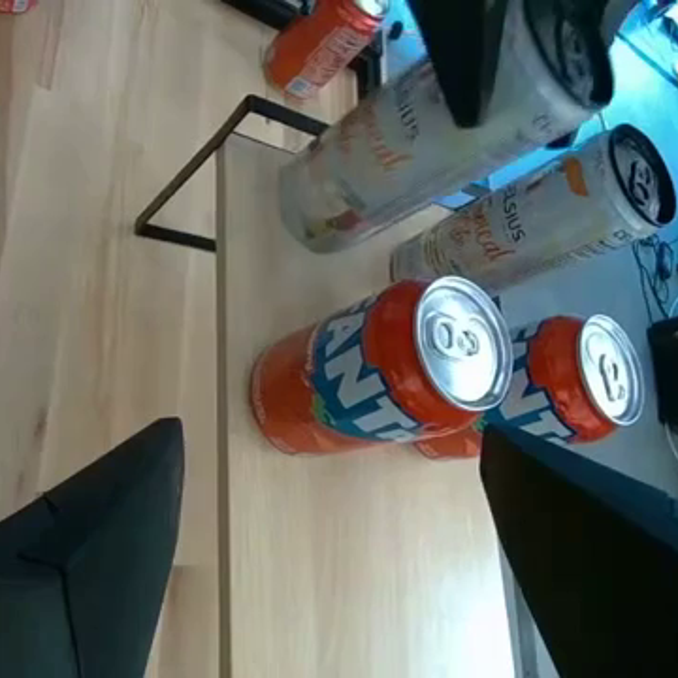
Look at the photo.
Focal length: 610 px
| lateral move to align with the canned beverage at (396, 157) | 35 mm to the right |
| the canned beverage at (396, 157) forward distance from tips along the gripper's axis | 179 mm |
